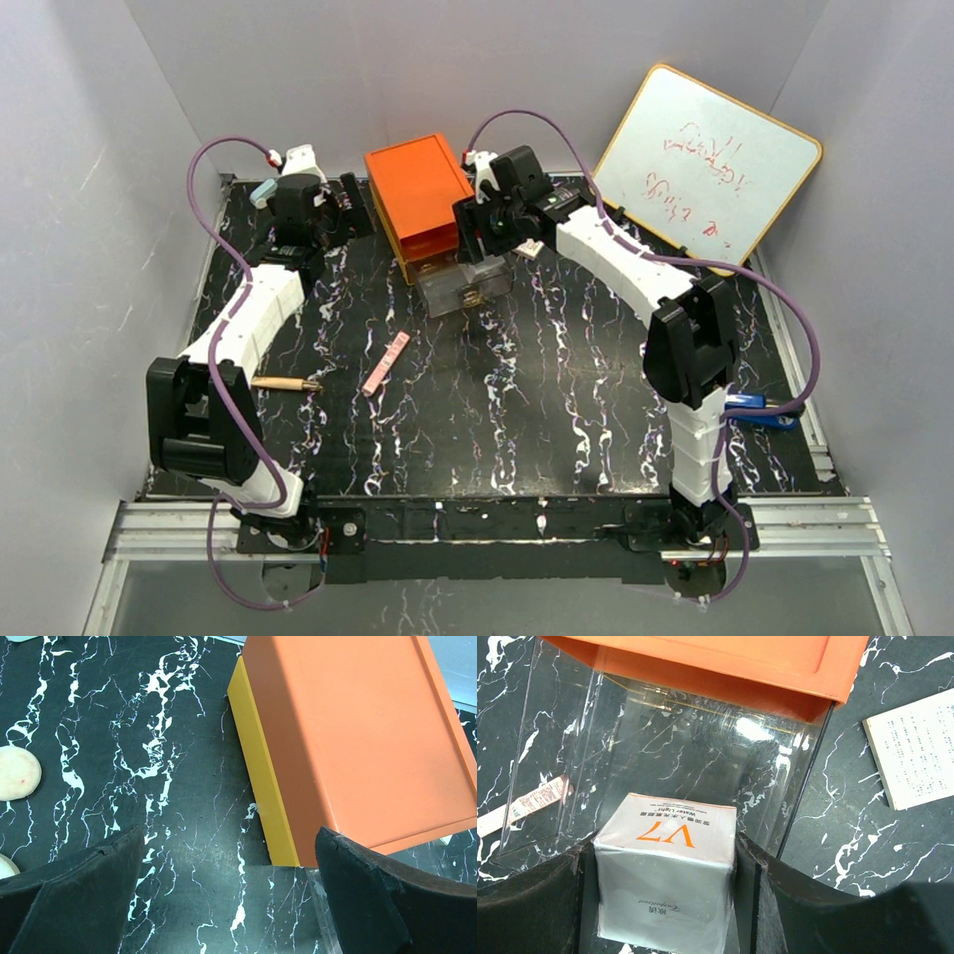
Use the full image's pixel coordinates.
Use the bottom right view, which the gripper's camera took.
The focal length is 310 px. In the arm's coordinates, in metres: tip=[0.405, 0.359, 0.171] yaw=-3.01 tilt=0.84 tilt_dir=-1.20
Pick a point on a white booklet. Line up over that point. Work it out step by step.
White booklet: pixel (928, 752)
Where the gripper would land: (666, 837)
Gap right in the image: about 0.170 m
Gap up in the image: about 0.049 m
Image right, in the arm's axes = (cos(yaw), sin(yaw)) = (cos(-3.01), sin(-3.01)) = (-0.991, -0.131)
Image up, in the arm's axes = (-sin(yaw), cos(yaw)) = (0.131, -0.991)
Move = gap right * image right + gap up * image up = 0.170 * (-0.991, -0.131) + 0.049 * (0.131, -0.991) = (-0.162, -0.071) m
New position = tip + move = (0.405, 0.359) + (-0.162, -0.071) = (0.243, 0.288) m
Length of the move = sqrt((-0.162)^2 + (-0.071)^2) = 0.177 m
Lined up before moving (within 0.02 m)? 0.177 >= 0.02, so no
